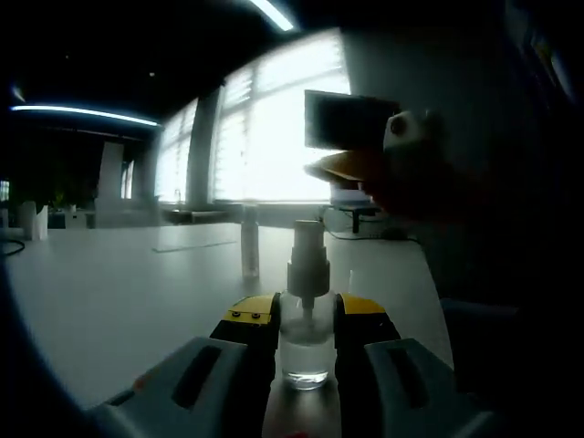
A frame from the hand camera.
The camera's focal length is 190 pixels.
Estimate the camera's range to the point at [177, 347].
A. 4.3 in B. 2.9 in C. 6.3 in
A. 4.3 in
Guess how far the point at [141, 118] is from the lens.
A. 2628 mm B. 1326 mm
A. 2628 mm
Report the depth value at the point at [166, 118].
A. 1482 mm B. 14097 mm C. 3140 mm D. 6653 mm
C. 3140 mm
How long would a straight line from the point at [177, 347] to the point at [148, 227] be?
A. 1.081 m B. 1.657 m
A. 1.081 m
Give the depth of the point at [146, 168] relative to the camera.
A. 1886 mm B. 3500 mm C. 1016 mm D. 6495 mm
B. 3500 mm
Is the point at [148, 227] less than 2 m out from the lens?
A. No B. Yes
B. Yes
